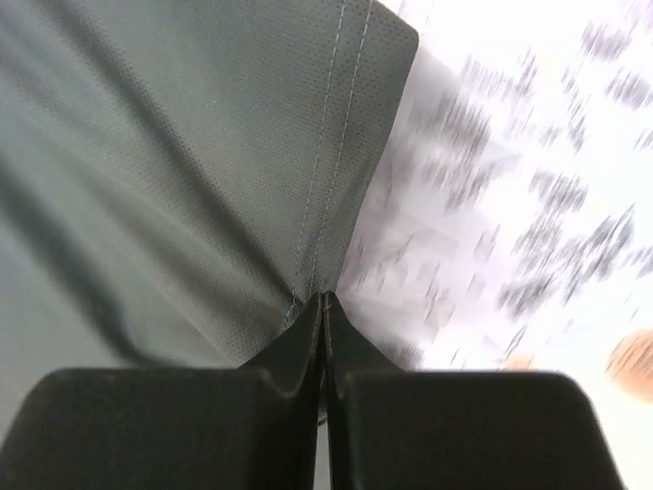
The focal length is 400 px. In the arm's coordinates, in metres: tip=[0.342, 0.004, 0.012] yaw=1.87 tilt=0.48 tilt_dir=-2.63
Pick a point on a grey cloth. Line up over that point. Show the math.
Grey cloth: pixel (191, 145)
Spot straight below the gripper: (323, 298)
Offset right in the picture ≈ -0.044 m
Offset up in the picture ≈ 0.055 m
Picture right, in the arm's axes = (cos(yaw), sin(yaw)) = (cos(1.87), sin(1.87)) = (-0.295, 0.956)
Picture up, in the arm's axes = (-sin(yaw), cos(yaw)) = (-0.956, -0.295)
Move = offset right · picture right + offset up · picture up = -0.044 · (-0.295, 0.956) + 0.055 · (-0.956, -0.295) = (-0.040, -0.058) m
New position = tip + move = (0.342, 0.004) + (-0.040, -0.058) = (0.302, -0.054) m
Distance to move = √((-0.040)² + (-0.058)²) = 0.070 m
Lined up to begin with (within 0.02 m)? 0.070 ≥ 0.02, so no
